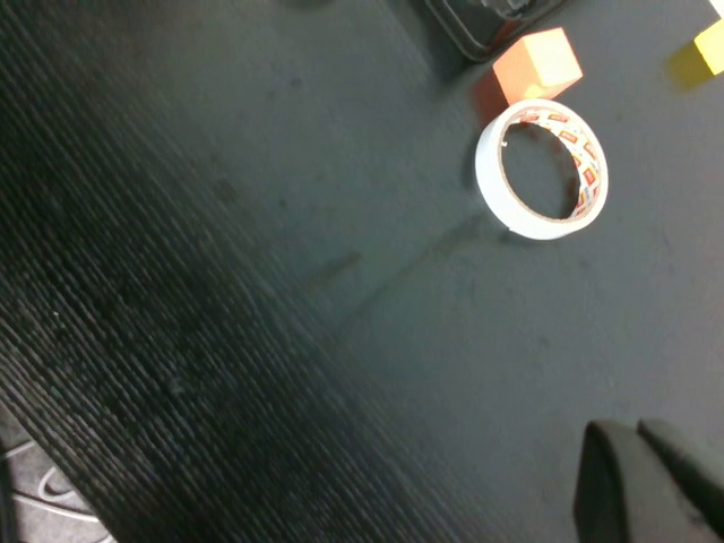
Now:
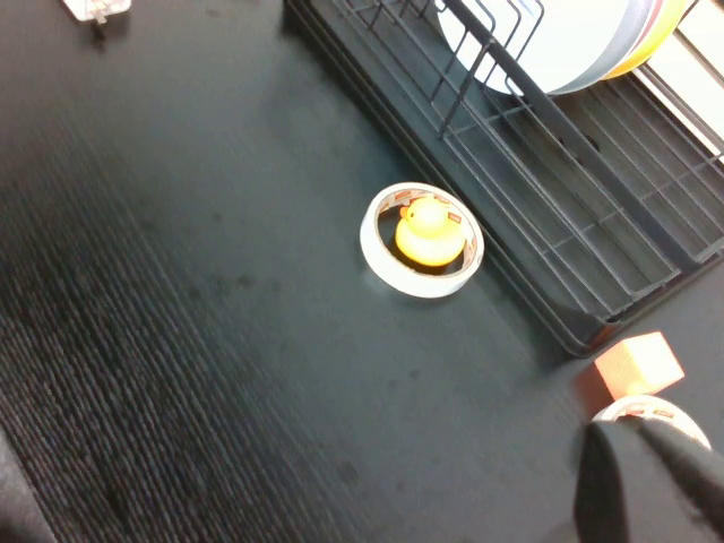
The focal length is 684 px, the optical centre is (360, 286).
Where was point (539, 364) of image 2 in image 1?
[436, 74]
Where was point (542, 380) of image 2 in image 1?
[436, 88]
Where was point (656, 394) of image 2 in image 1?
[553, 98]
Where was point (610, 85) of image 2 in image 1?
out of view
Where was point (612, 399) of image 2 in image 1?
[507, 105]
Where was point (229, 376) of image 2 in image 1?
[74, 87]
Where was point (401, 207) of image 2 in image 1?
out of view
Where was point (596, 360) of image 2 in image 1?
[495, 63]
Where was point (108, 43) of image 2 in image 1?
out of view
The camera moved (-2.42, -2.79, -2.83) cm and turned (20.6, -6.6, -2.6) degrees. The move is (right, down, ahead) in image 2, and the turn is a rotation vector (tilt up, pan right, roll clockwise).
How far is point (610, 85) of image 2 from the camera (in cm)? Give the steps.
In image 1: out of view, so can't triangulate
Depth by eye: about 69.5 cm
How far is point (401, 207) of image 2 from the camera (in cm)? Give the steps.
In image 1: out of view, so can't triangulate
Depth by eye: about 52.4 cm
